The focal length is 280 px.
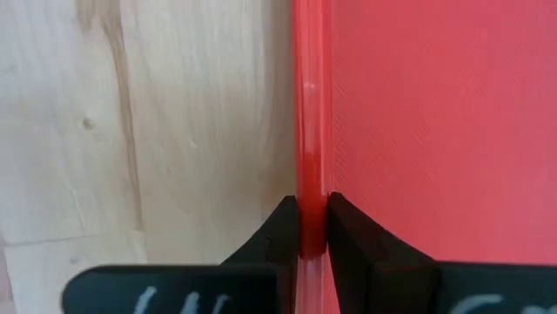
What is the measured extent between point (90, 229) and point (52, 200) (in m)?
0.016

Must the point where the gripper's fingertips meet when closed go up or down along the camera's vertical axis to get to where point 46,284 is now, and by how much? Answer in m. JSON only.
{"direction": "down", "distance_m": 0.027}

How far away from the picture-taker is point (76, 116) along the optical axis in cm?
9.5

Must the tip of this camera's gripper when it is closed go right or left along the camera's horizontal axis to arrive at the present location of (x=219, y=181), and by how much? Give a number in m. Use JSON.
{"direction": "left", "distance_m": 0.034}

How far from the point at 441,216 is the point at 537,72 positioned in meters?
0.064

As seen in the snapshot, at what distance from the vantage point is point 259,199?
0.366 ft

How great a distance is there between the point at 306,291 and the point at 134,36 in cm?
10.4

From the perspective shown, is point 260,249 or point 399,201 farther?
point 399,201

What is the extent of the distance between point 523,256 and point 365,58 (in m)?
0.108

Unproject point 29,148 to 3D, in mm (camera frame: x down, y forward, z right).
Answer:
(-3, 94, -85)

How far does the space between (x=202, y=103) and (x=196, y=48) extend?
0.019m

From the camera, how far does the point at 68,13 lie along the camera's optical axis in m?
0.091

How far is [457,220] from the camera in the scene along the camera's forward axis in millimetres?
112

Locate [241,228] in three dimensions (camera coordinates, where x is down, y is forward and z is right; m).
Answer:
(0.028, 0.112, -0.015)

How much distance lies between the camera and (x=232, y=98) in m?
0.104

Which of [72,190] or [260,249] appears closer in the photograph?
[260,249]

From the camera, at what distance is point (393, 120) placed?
10.3 cm

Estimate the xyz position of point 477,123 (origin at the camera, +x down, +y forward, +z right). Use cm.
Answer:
(-1.3, 10.5, 7.5)

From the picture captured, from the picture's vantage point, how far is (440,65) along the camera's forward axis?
0.101m

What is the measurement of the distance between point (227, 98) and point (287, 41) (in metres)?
0.031

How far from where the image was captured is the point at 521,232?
0.116 meters

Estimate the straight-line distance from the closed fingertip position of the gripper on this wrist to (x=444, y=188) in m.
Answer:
0.054

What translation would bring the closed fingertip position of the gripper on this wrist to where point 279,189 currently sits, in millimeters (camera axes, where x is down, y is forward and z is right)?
(-6, 3, -11)

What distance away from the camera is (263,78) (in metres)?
0.105

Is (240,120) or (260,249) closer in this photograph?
(260,249)
